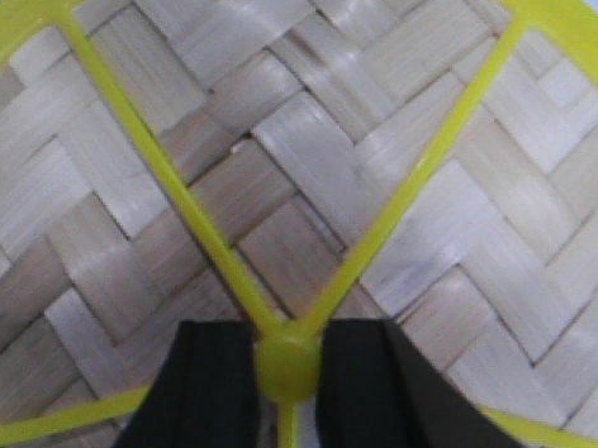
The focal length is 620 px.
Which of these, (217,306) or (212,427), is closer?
(212,427)

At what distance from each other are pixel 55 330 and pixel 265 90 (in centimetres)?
6.4

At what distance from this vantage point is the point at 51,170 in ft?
0.42

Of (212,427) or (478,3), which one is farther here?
(478,3)

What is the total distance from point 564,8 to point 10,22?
0.12 meters

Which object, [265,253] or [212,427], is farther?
[265,253]

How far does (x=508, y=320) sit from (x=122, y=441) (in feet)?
0.26

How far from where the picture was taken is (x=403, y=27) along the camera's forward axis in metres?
0.14

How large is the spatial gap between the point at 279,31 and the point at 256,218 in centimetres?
4.1

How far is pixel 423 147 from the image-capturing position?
0.13 m

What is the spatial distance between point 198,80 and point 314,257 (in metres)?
0.04

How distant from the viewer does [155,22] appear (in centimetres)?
13.0

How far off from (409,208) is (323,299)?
26mm

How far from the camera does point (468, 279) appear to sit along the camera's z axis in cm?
12.7

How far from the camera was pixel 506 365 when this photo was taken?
126mm

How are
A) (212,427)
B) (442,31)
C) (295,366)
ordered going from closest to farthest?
(212,427)
(295,366)
(442,31)

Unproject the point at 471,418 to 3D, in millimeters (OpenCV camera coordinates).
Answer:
(23, 25, 84)

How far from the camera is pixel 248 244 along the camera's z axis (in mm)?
123

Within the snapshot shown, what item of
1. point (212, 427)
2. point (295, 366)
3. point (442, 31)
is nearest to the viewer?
point (212, 427)

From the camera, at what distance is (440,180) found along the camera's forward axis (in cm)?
12.9

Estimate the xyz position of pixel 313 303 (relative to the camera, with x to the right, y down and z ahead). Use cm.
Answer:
(0.3, 1.5, 12.1)

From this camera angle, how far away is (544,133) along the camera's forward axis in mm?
136

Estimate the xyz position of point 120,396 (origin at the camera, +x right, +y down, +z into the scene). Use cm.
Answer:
(-3.4, 3.3, 12.1)
